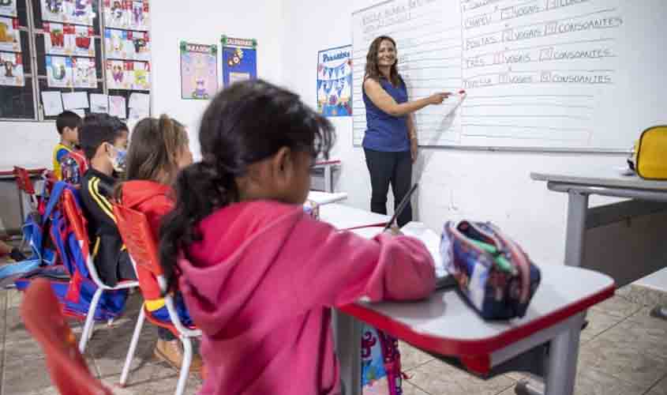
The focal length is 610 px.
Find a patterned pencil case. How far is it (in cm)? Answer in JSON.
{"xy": [489, 269], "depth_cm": 107.6}
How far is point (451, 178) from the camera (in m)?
3.640
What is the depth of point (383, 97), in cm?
339.0
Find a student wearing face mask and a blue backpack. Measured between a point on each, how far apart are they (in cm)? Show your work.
Student wearing face mask: pixel (99, 193), depth ~ 223.2 cm
Blue backpack: pixel (73, 262), depth ~ 227.3 cm
Gap in the image plane ~ 28.5 cm
Depth gap = 227.3 - 223.2 = 4.1 cm
Distance = sqrt(gap in the image plane**2 + depth gap**2) = sqrt(28.5**2 + 4.1**2) = 28.8 cm
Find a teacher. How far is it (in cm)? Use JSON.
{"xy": [390, 127], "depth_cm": 353.1}
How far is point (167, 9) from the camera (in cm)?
495.3
